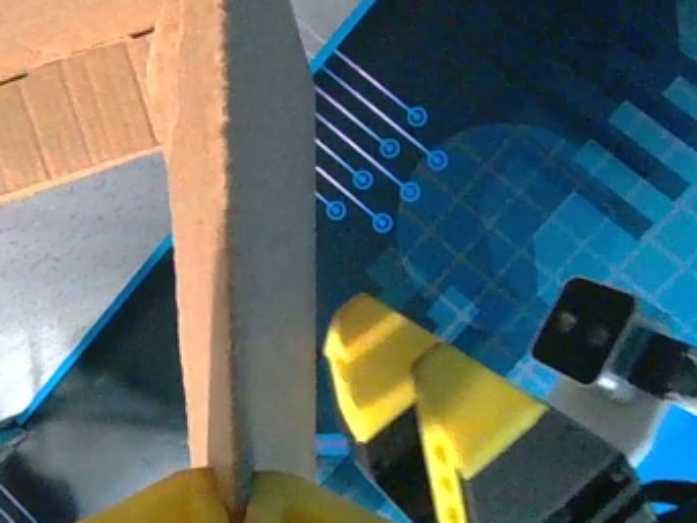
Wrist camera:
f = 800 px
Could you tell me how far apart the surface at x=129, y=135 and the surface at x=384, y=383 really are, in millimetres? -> Around 145 millimetres
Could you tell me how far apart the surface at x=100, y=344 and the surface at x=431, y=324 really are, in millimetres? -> Around 314 millimetres
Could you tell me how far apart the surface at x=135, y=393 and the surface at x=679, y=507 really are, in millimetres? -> Around 528 millimetres
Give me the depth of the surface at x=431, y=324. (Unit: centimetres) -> Around 72.4 centimetres
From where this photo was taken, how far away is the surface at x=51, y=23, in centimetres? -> Around 21.1 centimetres
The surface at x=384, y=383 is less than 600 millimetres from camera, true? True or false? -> True
